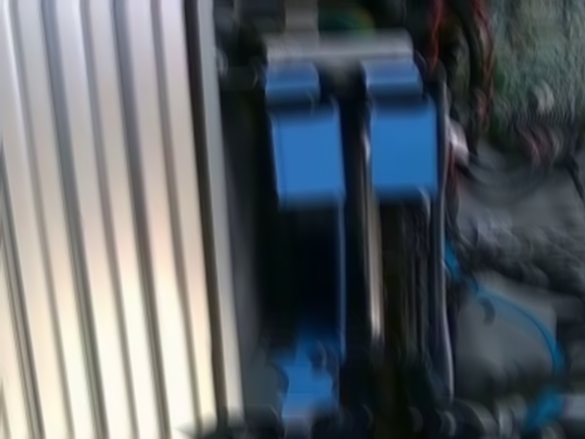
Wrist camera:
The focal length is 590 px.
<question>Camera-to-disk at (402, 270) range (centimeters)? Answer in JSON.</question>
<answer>{"result_cm": 19.2}</answer>
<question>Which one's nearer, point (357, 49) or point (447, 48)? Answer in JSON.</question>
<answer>{"result": "point (357, 49)"}</answer>
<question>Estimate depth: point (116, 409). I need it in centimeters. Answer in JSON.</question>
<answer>{"result_cm": 36.7}</answer>
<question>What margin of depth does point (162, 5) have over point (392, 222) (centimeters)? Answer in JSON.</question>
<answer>{"result_cm": 14.1}</answer>
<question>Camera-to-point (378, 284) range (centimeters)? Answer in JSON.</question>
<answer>{"result_cm": 19.5}</answer>
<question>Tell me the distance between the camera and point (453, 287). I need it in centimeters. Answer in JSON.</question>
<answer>{"result_cm": 24.0}</answer>
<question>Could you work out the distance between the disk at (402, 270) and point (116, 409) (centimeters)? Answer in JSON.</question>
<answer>{"result_cm": 24.6}</answer>
